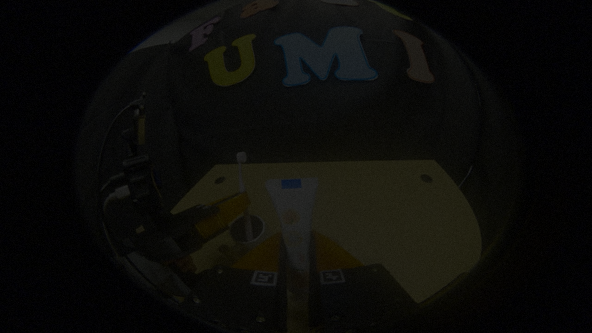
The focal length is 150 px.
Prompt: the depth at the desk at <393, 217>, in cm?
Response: 30.9 centimeters

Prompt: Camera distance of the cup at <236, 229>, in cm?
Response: 26.5 centimeters

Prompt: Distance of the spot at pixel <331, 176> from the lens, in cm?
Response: 52.1 centimeters

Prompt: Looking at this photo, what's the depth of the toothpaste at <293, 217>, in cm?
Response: 11.6 centimeters

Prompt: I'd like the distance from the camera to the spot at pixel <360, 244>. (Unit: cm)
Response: 27.2 centimeters

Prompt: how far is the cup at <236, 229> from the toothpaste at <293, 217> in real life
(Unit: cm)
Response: 21.2 centimeters

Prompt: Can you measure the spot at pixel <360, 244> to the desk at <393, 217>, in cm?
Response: 12.4 centimeters

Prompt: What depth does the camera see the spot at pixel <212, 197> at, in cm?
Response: 49.2 centimeters

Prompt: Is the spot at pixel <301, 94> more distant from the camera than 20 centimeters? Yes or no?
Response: Yes

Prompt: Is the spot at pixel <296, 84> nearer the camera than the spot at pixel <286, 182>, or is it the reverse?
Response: The spot at pixel <286, 182>

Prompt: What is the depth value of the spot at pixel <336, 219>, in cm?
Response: 35.2 centimeters

